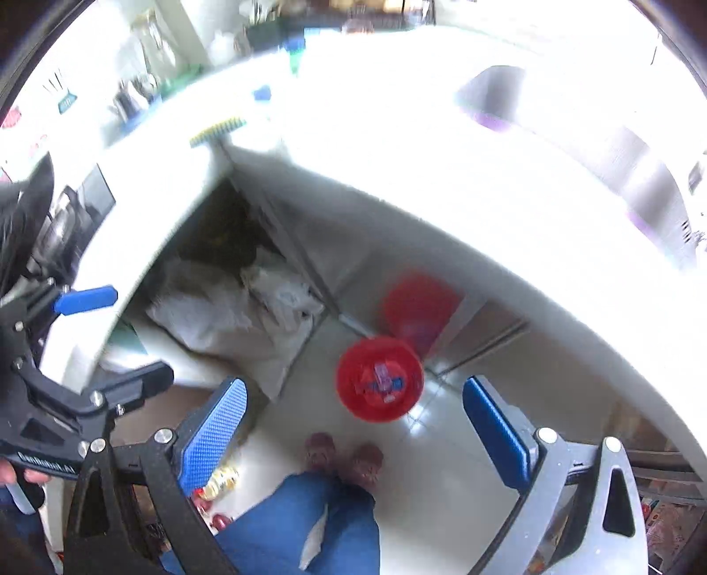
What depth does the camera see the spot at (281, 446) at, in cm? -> Approximately 79.4 cm
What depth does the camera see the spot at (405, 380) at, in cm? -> Approximately 75.5 cm
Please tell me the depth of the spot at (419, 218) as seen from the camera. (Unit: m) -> Approximately 0.145 m
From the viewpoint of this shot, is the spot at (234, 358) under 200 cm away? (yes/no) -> Yes
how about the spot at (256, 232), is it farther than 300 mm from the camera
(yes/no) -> Yes
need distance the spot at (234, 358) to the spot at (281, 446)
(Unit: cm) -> Approximately 35.4 cm
